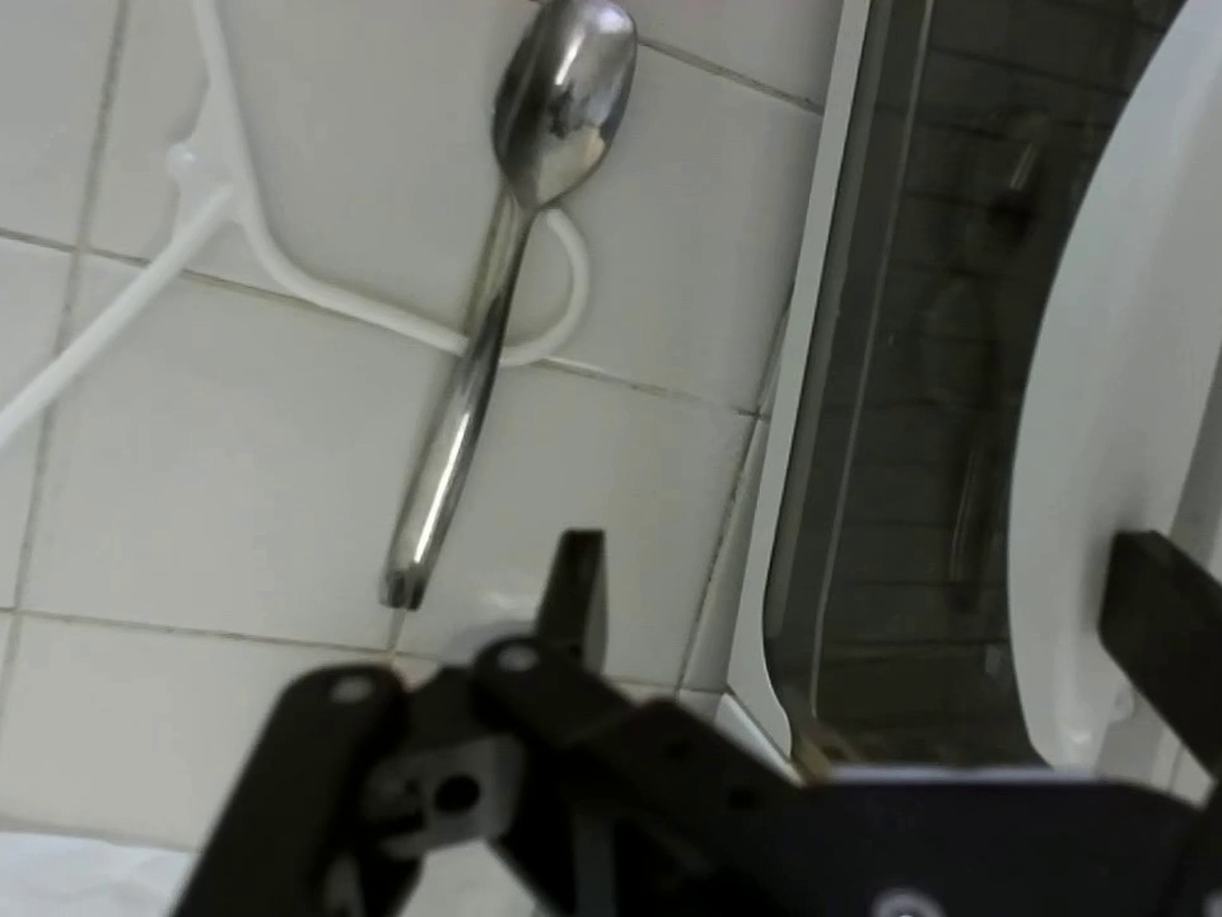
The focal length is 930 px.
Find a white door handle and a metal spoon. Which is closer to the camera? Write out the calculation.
White door handle: at (1142, 294), depth: about 15.1 cm
Metal spoon: at (564, 84), depth: about 27.7 cm
Compare the depths: 15.1 < 27.7
Closer to the camera: white door handle
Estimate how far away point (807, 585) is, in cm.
31.1
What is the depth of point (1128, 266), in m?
0.151
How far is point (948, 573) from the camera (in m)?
0.316
